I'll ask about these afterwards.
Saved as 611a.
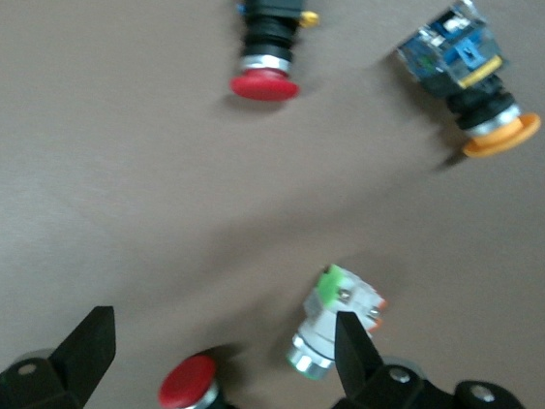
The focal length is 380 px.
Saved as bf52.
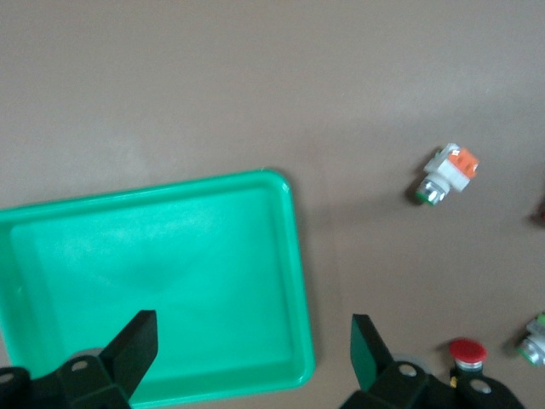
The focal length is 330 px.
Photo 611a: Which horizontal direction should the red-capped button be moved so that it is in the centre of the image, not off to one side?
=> right
